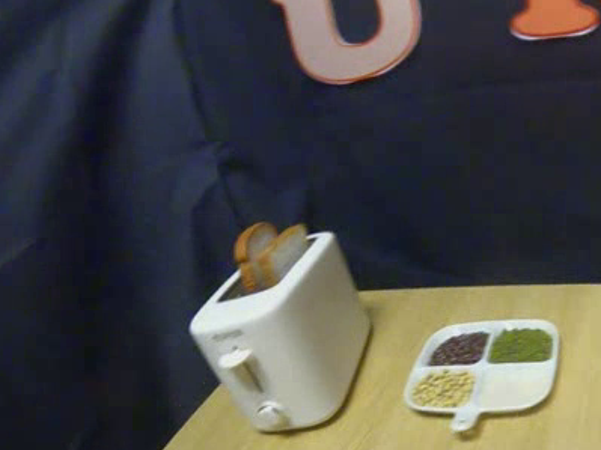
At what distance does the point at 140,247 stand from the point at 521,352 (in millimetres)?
808

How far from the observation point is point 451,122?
0.709 meters

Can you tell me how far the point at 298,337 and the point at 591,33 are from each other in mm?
550

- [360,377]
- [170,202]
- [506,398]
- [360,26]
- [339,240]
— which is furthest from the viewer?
[170,202]

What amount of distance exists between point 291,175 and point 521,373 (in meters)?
0.637

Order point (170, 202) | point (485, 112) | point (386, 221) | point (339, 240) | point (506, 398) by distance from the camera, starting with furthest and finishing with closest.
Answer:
point (170, 202) > point (339, 240) > point (386, 221) > point (485, 112) > point (506, 398)

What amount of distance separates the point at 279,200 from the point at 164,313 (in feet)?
1.144

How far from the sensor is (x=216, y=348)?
0.479 m

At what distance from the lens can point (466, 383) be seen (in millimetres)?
442

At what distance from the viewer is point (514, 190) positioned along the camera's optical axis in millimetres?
678

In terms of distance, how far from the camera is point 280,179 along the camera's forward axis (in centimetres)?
96.7

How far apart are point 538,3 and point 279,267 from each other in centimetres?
50.1

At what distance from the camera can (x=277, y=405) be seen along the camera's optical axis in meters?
0.478

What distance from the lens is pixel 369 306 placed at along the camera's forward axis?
0.736 meters

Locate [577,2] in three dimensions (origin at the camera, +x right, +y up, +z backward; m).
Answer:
(0.296, 0.368, -0.533)

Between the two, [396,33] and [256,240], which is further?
[396,33]

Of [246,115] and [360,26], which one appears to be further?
[246,115]

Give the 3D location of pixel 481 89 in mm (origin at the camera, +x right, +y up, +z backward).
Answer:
(229, 231, -662)

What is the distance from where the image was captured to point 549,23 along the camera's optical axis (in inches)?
22.31

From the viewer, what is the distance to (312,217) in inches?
37.45

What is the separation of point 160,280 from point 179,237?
10.5 centimetres

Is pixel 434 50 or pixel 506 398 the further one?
pixel 434 50

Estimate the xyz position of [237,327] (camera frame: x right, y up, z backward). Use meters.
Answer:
(-0.062, -0.103, -0.462)
